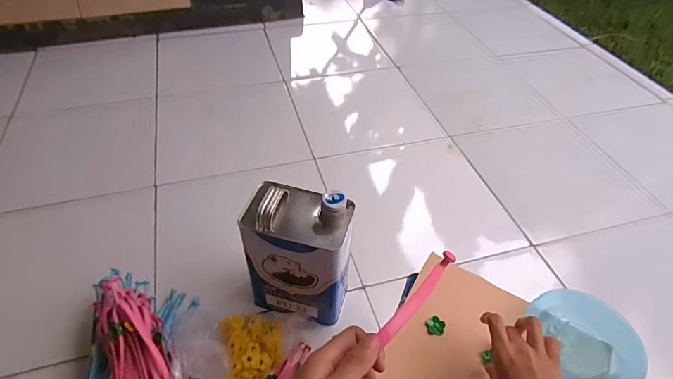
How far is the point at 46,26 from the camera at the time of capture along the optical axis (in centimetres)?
134.5

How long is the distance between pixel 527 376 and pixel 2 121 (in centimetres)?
130.8

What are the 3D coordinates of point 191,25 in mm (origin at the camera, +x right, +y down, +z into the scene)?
(-532, -602, 1507)

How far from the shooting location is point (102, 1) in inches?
54.24

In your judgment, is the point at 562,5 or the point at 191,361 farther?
the point at 562,5

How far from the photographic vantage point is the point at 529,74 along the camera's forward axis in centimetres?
146.9

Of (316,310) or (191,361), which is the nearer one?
(191,361)

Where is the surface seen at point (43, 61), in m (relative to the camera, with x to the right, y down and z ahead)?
(-0.939, -0.410, 1.316)

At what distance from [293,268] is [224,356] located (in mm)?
181

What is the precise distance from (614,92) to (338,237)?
1.226 metres

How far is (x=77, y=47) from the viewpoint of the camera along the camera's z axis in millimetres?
1390

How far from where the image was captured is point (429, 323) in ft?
1.660

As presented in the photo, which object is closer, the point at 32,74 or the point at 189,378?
the point at 189,378

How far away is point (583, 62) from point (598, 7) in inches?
40.46

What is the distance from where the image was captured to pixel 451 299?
1.719 ft

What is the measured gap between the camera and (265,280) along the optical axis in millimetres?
697

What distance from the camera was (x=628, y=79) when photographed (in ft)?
4.423

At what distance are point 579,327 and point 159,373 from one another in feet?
1.948

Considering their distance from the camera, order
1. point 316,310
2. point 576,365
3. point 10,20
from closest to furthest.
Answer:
1. point 576,365
2. point 316,310
3. point 10,20

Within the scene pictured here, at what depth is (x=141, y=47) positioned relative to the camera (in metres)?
1.390

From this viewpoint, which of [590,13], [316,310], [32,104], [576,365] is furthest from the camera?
[590,13]

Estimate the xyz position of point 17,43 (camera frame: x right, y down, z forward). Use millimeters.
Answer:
(-1030, -472, 1326)

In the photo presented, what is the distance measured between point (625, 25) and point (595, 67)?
930mm
